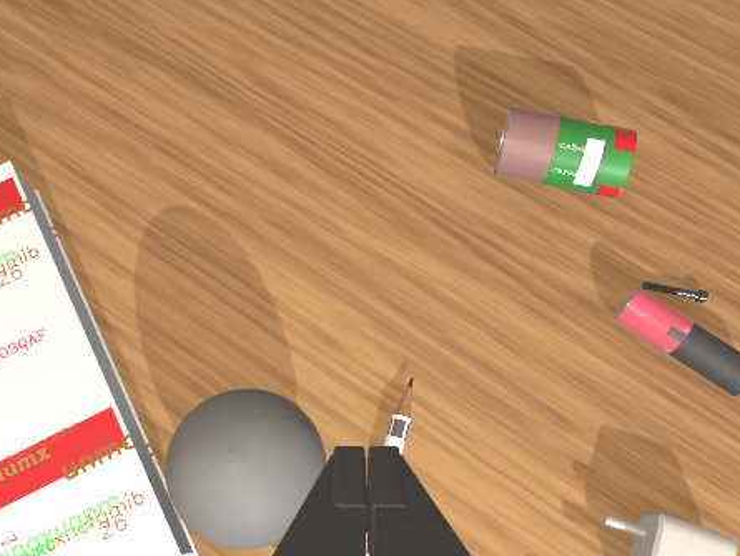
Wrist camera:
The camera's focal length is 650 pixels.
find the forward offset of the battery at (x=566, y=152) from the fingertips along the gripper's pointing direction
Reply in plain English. 0.210 meters more.
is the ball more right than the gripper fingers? nope
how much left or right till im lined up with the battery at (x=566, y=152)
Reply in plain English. I'd say 0.101 meters right.
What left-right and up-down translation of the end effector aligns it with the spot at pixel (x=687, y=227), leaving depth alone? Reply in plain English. 0.171 meters right and 0.001 meters up, then it's aligned.
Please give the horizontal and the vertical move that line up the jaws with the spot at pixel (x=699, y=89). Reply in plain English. 0.187 meters right and 0.063 meters up in the gripper's own frame.
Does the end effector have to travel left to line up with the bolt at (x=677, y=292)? nope
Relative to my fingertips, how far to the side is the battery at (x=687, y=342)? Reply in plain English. About 0.153 meters right.
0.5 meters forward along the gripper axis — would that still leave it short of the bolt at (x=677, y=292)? nope
